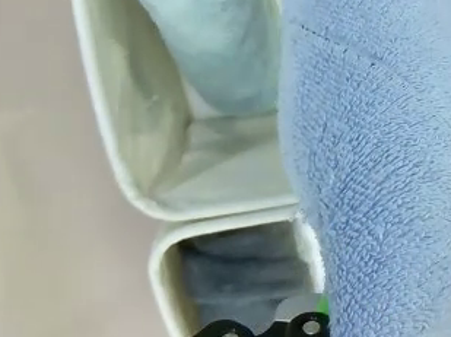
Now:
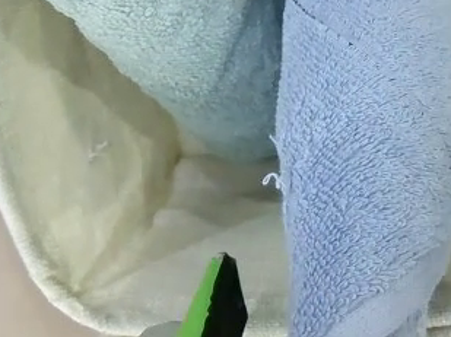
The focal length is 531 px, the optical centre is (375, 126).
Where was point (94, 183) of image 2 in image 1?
[149, 125]
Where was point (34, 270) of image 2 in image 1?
[121, 176]
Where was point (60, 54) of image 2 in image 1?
[128, 33]
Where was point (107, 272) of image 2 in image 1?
[165, 185]
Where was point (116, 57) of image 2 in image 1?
[178, 32]
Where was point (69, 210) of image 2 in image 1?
[139, 140]
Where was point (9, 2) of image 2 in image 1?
out of view
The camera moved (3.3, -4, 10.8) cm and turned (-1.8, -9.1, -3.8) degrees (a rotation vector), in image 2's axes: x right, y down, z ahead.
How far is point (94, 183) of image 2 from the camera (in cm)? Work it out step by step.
Same point in image 1: (149, 125)
Lens distortion: too large to triangulate
Estimated depth ~ 19.5 cm
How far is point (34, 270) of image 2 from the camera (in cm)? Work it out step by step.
Same point in image 1: (121, 176)
Lens distortion: too large to triangulate
Estimated depth ~ 15.5 cm
